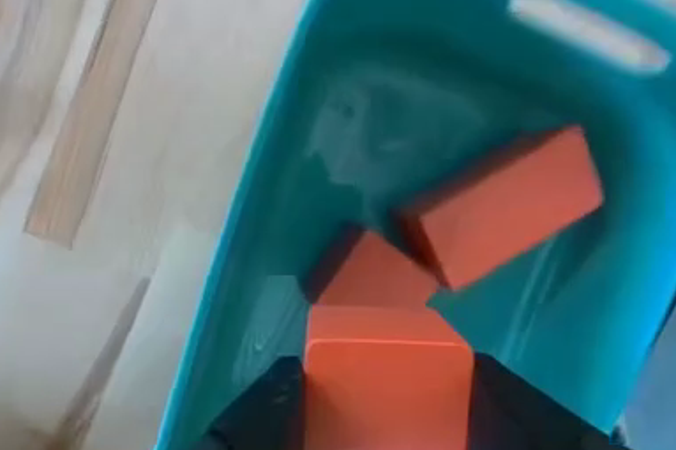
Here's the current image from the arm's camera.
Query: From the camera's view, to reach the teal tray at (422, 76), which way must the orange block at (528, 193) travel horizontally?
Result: left
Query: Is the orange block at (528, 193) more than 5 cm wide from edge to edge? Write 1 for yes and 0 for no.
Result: 0
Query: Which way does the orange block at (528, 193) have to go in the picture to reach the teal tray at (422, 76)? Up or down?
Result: up
